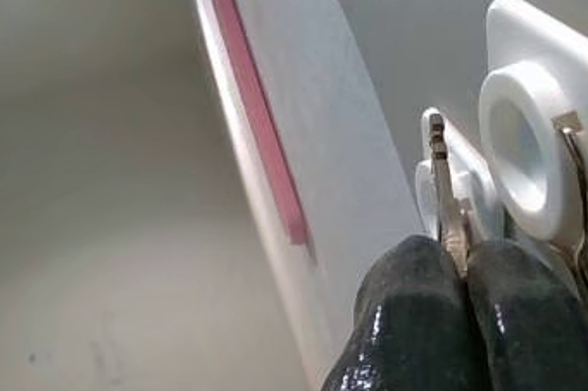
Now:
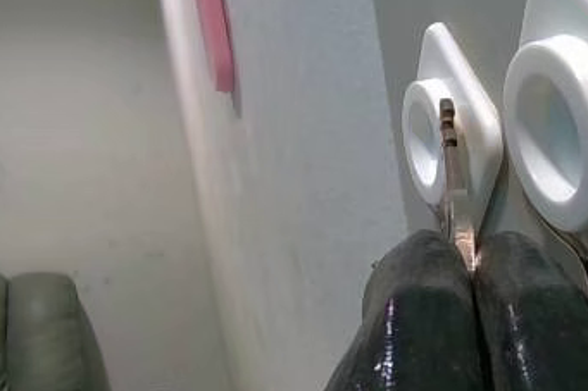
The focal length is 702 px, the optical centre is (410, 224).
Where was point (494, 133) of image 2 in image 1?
[489, 185]
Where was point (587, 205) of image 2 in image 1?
[556, 203]
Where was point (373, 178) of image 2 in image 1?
hidden
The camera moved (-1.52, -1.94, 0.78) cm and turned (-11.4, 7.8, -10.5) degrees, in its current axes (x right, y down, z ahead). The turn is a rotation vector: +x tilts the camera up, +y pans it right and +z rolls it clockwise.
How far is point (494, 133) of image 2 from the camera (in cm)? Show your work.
Same point in image 1: (489, 185)
Lens distortion: small
Without the rotation = (489, 185) rotated by (11.4, -7.8, 10.5) degrees = (413, 50)
Disparity in y = 50 - 133 = -83 px
Pixels from centre = 50 - 224 = -174 px
Depth = (focal length · move down - pixels from centre · move ahead) / disparity = (702 · (-1.94) - (-174) · 0.78) / (-83) = (-1361.88 - (-135.72)) / (-83) = -1226.16 / (-83) = 14.8 cm
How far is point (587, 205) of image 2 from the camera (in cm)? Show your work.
Same point in image 1: (556, 203)
Lens distortion: small
Without the rotation = (556, 203) rotated by (11.4, -7.8, 10.5) degrees = (475, 82)
Disparity in y = 82 - 205 = -123 px
Pixels from centre = 82 - 224 = -142 px
Depth = (focal length · move down - pixels from centre · move ahead) / disparity = (702 · (-1.94) - (-142) · 0.78) / (-123) = (-1361.88 - (-110.76)) / (-123) = -1251.12 / (-123) = 10.2 cm
